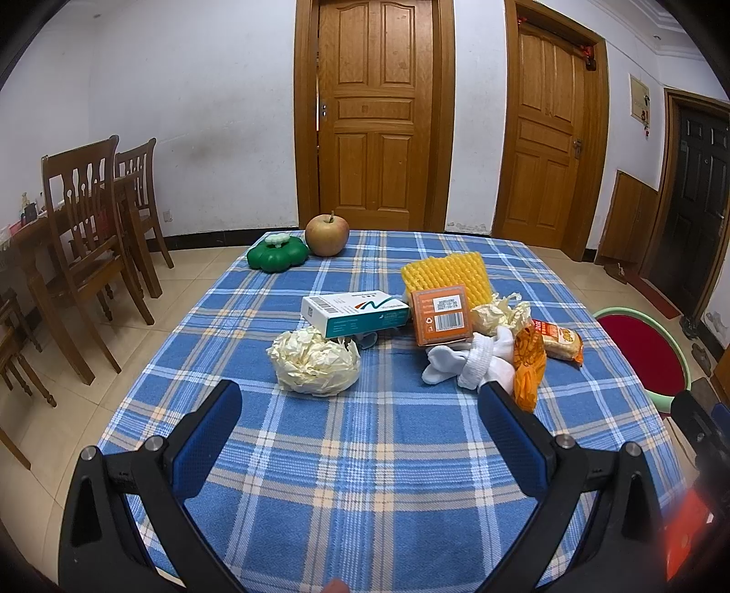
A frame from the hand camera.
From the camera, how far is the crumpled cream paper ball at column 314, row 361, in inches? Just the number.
7.7
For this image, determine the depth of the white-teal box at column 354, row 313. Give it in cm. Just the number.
23.0
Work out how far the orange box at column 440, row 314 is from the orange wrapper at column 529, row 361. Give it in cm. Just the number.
8.6
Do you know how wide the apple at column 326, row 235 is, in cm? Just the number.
7.0
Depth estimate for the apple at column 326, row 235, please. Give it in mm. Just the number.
409
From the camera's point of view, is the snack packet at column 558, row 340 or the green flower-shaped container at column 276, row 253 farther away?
green flower-shaped container
